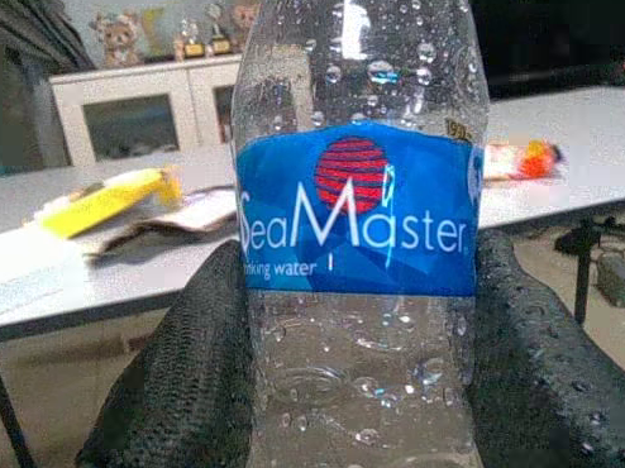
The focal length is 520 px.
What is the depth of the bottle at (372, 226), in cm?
8.9
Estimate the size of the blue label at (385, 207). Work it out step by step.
True span ≈ 4.0 cm
Opposite edges: (239, 203), (477, 211)
Apparent span = sqrt((477 - 239)^2 + (211 - 203)^2) = 238 px
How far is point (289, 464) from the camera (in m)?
0.088
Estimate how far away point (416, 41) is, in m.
0.084
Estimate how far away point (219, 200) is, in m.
0.638
